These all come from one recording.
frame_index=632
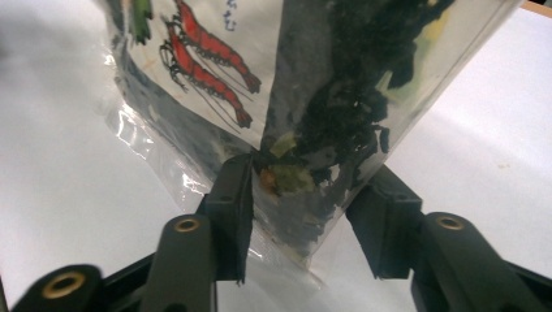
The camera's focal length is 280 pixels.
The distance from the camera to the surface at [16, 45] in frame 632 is 24.9 centimetres.
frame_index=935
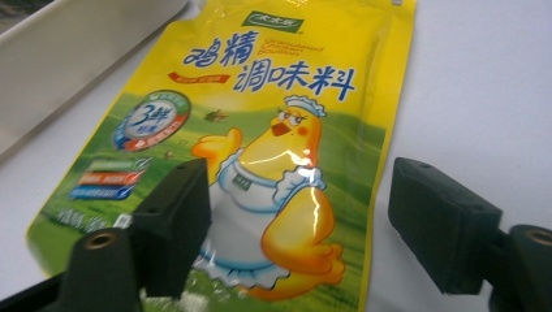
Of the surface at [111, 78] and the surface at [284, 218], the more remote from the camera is the surface at [111, 78].
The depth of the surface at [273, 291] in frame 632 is 13.1 centimetres.
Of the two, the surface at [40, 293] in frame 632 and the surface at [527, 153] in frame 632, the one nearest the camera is the surface at [40, 293] in frame 632.
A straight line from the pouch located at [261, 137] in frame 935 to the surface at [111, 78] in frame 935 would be 14.1 centimetres long.
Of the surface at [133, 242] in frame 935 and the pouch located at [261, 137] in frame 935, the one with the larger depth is the pouch located at [261, 137] in frame 935.
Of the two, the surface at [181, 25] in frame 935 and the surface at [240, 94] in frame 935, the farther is the surface at [181, 25] in frame 935.
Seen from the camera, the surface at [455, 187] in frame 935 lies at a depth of 7.2 centimetres.
